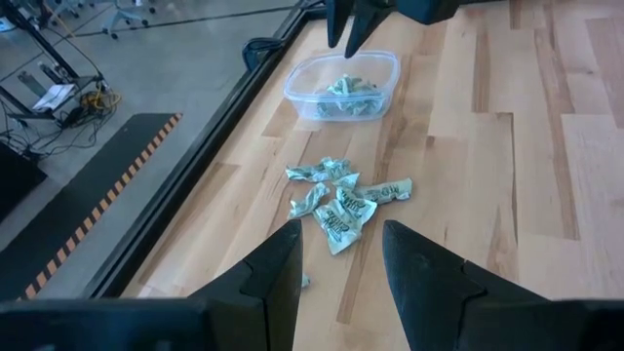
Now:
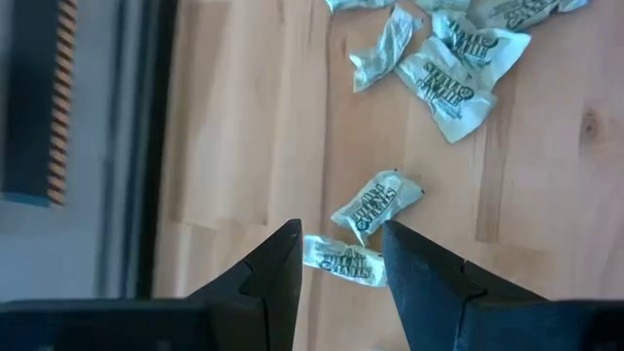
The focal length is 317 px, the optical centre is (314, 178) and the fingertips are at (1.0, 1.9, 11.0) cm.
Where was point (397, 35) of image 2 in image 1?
[316, 194]
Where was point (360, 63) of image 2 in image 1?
[294, 205]
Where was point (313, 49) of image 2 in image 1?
[274, 195]
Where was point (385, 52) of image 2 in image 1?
[308, 201]
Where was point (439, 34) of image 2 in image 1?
[338, 198]
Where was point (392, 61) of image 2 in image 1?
[311, 207]
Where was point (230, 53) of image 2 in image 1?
[228, 188]
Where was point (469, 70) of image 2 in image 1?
[350, 218]
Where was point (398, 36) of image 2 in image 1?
[316, 194]
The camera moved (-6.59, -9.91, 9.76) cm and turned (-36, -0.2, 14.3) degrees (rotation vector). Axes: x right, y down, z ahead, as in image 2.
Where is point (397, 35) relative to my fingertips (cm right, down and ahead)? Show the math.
In image 1: (316, 194)
Lens distortion: small
Without the rotation = (316, 194) rotated by (36, 0.2, -14.3) degrees = (293, -28)
Parallax in x = 293 - 397 = -104 px
Pixels from centre = 293 - 314 = -21 px
Depth = (focal length × move right - pixels from centre × move ahead) / parallax = (317 × (-6.59) - (-21) × 9.76) / (-104) = (-2089.03 - (-204.96)) / (-104) = -1884.07 / (-104) = 18.1 cm
Right of the camera = (x - centre x) × depth / focal length = (397 - 314) × 18.1 / 317 = 4.7 cm
Down from the camera = (y - centre y) × depth / focal length = (35 - 178) × 18.1 / 317 = -8.2 cm
Offset = (right, down, depth) - fingertips = (4.7, -8.2, 18.1) - (1.0, 1.9, 11.0) = (3.7, -10.1, 7.1) cm
Between the fingers? no
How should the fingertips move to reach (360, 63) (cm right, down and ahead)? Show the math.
In image 1: (294, 205)
Lens distortion: small
Without the rotation = (294, 205) rotated by (36, 0.2, -14.3) degrees = (272, -6)
Parallax in x = 272 - 360 = -88 px
Pixels from centre = 272 - 314 = -42 px
Depth = (focal length × move right - pixels from centre × move ahead) / parallax = (317 × (-6.59) - (-42) × 9.76) / (-88) = (-2089.03 - (-409.92)) / (-88) = -1679.11 / (-88) = 19.1 cm
Right of the camera = (x - centre x) × depth / focal length = (360 - 314) × 19.1 / 317 = 2.8 cm
Down from the camera = (y - centre y) × depth / focal length = (63 - 178) × 19.1 / 317 = -6.9 cm
Offset = (right, down, depth) - fingertips = (2.8, -6.9, 19.1) - (1.0, 1.9, 11.0) = (1.8, -8.8, 8.1) cm
Between the fingers? no
